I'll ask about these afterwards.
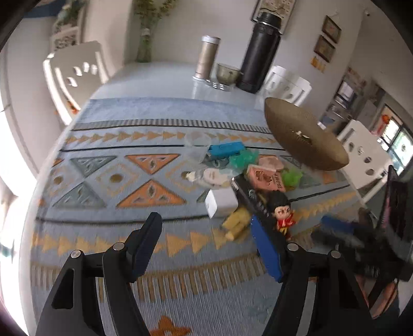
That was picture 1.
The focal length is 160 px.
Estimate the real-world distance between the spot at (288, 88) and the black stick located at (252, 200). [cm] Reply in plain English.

I get 86.9 cm.

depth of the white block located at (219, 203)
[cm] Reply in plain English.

About 16.9 cm from the camera.

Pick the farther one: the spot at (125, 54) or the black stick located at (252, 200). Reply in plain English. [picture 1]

My answer is the spot at (125, 54).

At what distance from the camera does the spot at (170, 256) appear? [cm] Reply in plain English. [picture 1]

Looks like 14.1 cm.

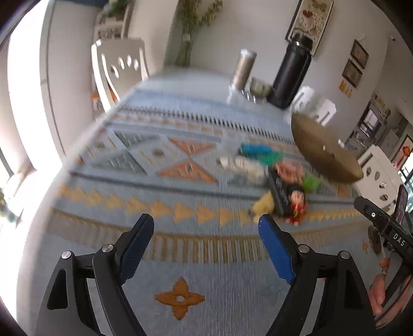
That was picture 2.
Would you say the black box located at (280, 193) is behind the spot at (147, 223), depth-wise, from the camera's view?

yes

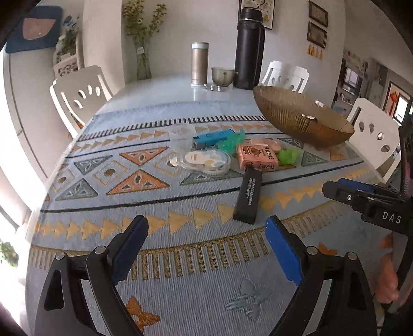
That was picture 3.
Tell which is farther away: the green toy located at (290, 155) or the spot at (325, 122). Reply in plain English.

That would be the spot at (325, 122).

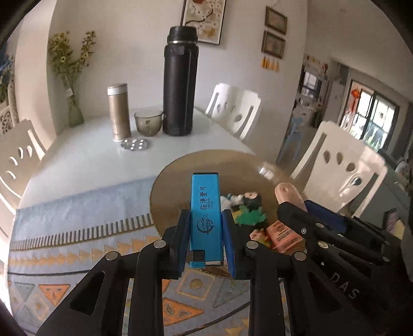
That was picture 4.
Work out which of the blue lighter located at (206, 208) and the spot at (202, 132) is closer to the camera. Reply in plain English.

The blue lighter located at (206, 208) is nearer.

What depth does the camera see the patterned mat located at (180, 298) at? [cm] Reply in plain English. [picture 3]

Depth: 9.8 cm.

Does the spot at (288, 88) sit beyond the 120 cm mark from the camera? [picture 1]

no

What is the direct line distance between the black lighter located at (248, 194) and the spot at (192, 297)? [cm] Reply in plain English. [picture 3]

It comes to 12.0 cm.

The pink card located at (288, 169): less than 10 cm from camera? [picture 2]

no

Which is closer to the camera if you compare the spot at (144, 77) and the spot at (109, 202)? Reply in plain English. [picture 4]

It's the spot at (109, 202).

